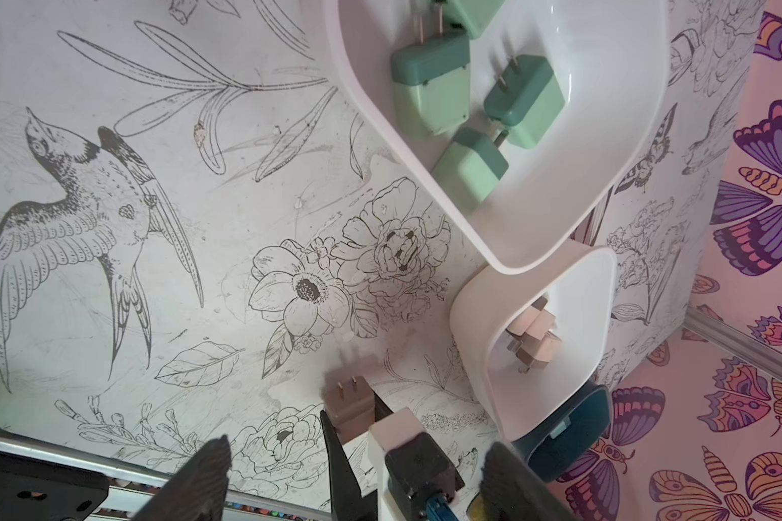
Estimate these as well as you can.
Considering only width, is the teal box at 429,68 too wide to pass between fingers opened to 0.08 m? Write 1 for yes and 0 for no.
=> 0
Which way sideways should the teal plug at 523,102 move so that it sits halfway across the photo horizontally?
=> left
